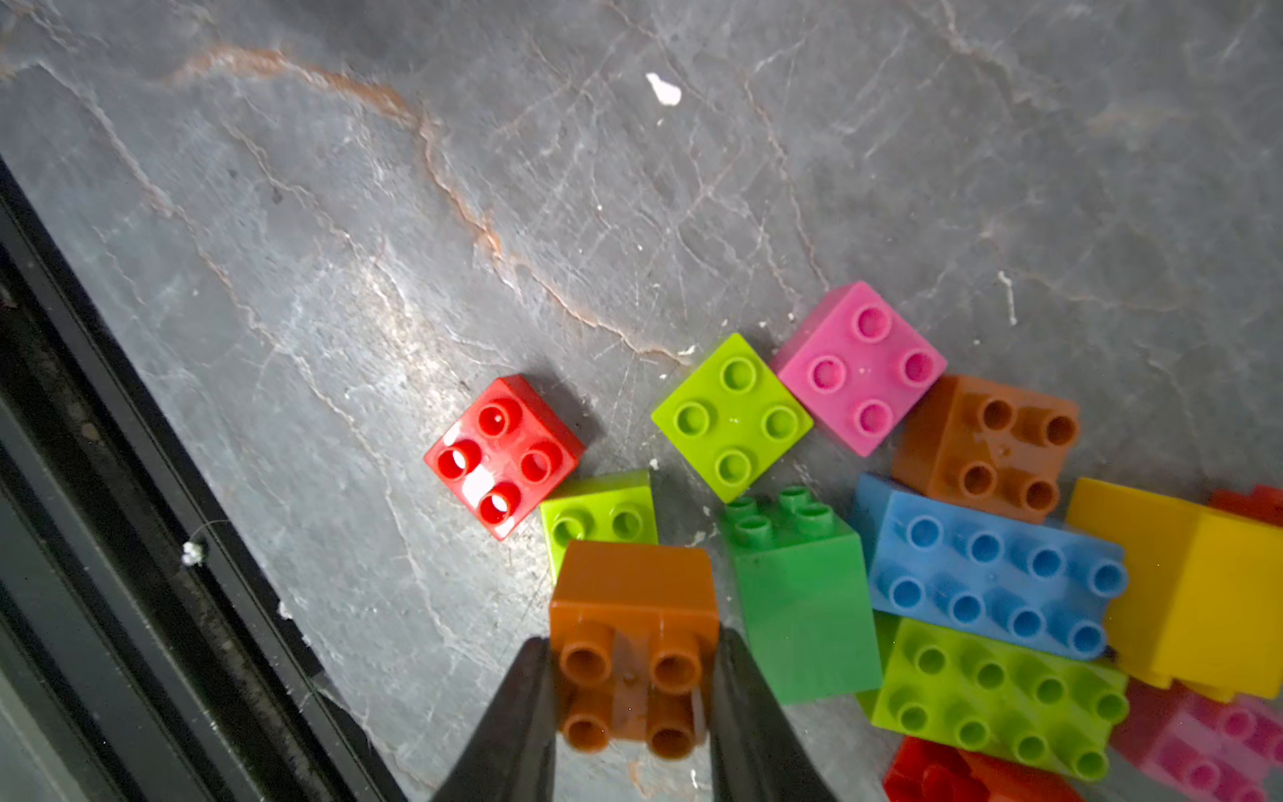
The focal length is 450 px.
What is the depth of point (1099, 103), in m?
0.126
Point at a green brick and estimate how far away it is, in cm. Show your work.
Position in the image: (732, 419)
Opposite edges: (686, 458), (777, 378)
Size in the image = sqrt((777 - 686)^2 + (458 - 378)^2) = 121 px
True size: about 3.1 cm
Distance from the camera = focal length * true size / size in the image = 450 * 3.1 / 121 = 11.5 cm
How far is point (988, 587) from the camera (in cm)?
12.1
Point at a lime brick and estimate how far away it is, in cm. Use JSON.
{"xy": [1013, 703], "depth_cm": 12.4}
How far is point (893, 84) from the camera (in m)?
0.128
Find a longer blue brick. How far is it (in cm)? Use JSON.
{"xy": [986, 575], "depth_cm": 12.1}
